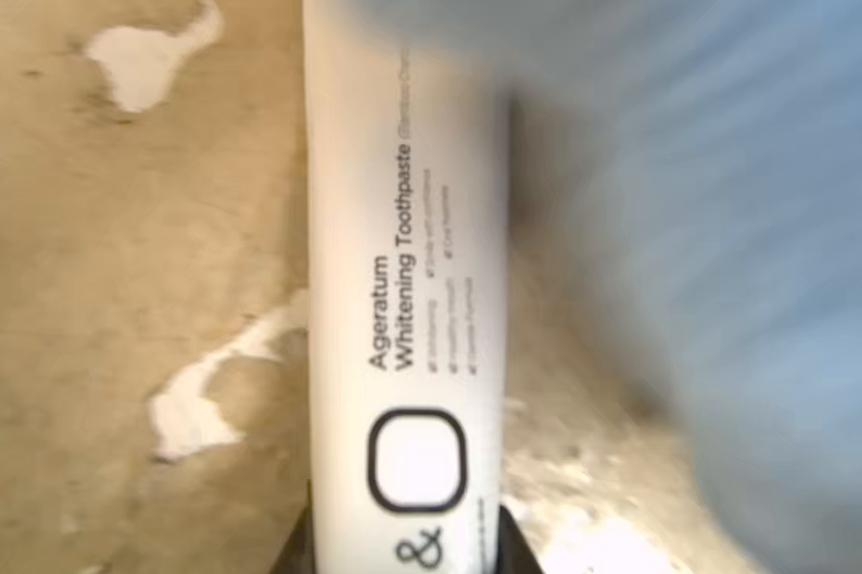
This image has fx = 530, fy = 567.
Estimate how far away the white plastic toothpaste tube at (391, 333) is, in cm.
8.5
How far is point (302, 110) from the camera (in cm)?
11.9
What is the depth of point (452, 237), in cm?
8.5
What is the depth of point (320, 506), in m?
0.077
